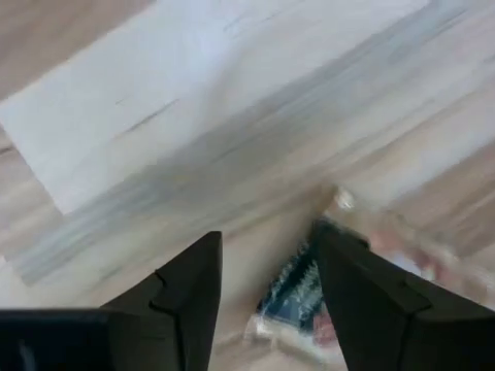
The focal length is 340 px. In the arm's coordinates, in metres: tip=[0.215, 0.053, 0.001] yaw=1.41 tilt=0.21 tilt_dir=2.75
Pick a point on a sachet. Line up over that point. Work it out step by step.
Sachet: at (293, 297)
Where the gripper would land: (267, 236)
Error right in the image ≈ 0.010 m
Error up in the image ≈ -0.025 m
Image right, in the arm's axes = (cos(yaw), sin(yaw)) = (cos(1.41), sin(1.41)) = (0.160, 0.987)
Image up, in the arm's axes = (-sin(yaw), cos(yaw)) = (-0.987, 0.160)
Move = error right × image right + error up × image up = 0.010 × (0.160, 0.987) + (-0.025) × (-0.987, 0.160) = (0.026, 0.006) m
Goal = tip + move = (0.215, 0.053) + (0.026, 0.006) = (0.241, 0.059) m
Distance to move = √(0.026² + 0.006²) = 0.027 m
Lined up before the move (within 0.02 m)? 0.027 ≥ 0.02, so no
